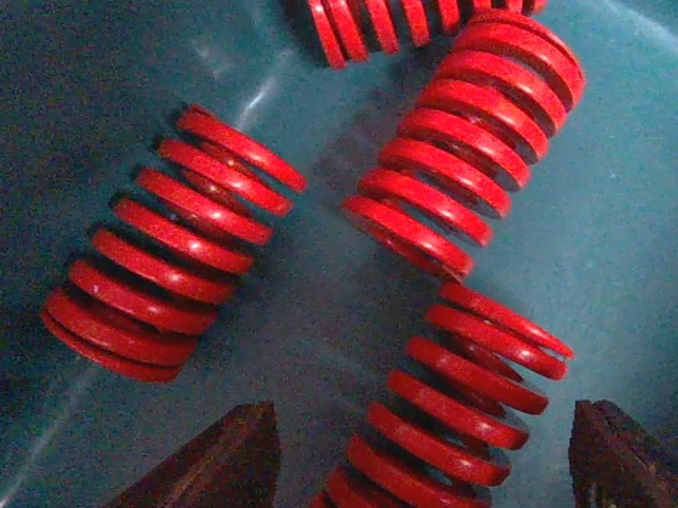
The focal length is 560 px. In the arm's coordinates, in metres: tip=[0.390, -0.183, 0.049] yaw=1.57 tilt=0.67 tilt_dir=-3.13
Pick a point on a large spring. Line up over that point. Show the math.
Large spring: at (133, 306)
Where the gripper would land: (423, 427)
Error right in the picture ≈ -0.054 m
Error up in the picture ≈ 0.021 m
Picture right, in the arm's axes = (cos(yaw), sin(yaw)) = (cos(1.57), sin(1.57)) = (0.001, 1.000)
Picture up, in the arm's axes = (-sin(yaw), cos(yaw)) = (-1.000, 0.001)
Move = error right × picture right + error up × picture up = -0.054 × (0.001, 1.000) + 0.021 × (-1.000, 0.001) = (-0.021, -0.054) m
New position = tip + move = (0.390, -0.183) + (-0.021, -0.054) = (0.369, -0.237) m
Distance to move = √((-0.021)² + (-0.054)²) = 0.058 m
Lined up already (within 0.02 m)? 0.058 ≥ 0.02, so no
